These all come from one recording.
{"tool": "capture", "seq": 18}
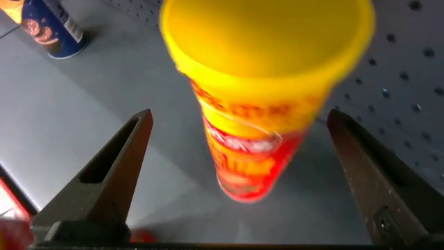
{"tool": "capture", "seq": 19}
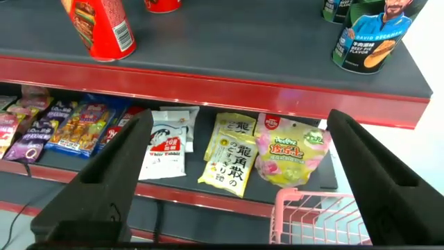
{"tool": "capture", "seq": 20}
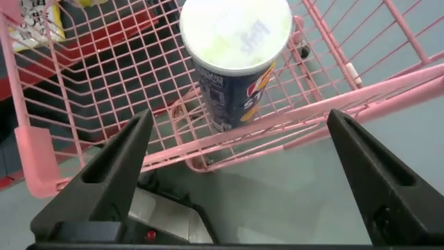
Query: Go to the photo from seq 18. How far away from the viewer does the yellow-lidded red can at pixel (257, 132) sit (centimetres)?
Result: 9.1
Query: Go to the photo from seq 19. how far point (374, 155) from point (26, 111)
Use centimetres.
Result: 103.0
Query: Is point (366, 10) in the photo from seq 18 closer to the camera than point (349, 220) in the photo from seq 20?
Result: Yes
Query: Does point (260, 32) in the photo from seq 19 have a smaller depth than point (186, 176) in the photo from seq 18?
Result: No
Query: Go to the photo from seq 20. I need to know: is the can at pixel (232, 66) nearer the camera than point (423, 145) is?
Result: Yes
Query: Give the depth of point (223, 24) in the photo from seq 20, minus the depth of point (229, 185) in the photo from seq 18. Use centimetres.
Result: -6.6
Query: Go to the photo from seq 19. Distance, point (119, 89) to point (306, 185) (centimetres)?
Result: 53.4
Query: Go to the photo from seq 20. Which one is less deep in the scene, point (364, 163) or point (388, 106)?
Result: point (364, 163)
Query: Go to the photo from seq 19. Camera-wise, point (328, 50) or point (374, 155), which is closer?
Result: point (374, 155)
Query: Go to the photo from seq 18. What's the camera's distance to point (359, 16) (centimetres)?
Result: 7.3
